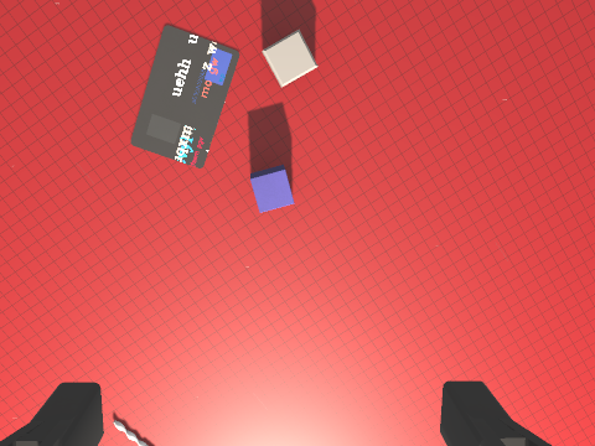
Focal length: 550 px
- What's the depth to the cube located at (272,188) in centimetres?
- ~37.3 centimeters
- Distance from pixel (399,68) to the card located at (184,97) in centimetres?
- ~15.2 centimeters
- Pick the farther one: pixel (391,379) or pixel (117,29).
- pixel (391,379)
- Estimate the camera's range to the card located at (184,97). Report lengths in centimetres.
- ~37.8 centimeters
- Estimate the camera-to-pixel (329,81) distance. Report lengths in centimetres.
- ~38.3 centimeters
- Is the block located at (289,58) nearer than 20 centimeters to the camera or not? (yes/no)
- no
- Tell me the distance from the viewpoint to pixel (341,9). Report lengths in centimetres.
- ~37.2 centimeters
